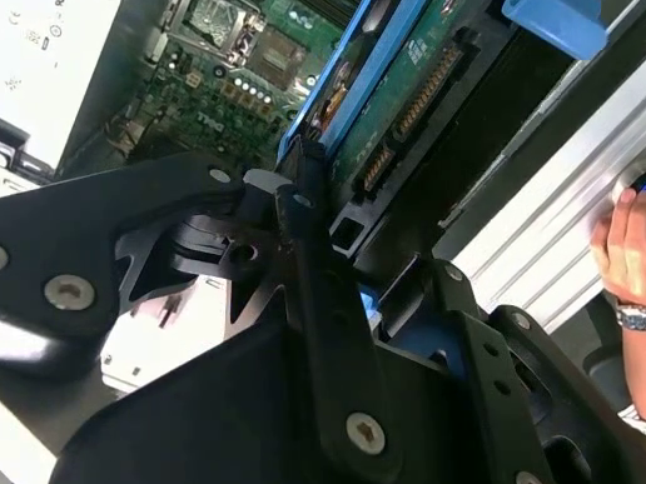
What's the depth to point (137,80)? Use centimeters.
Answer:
42.8
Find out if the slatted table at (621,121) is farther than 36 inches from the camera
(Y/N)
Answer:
N
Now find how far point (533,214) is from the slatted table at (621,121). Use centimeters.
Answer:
12.0
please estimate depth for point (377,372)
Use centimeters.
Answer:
7.6
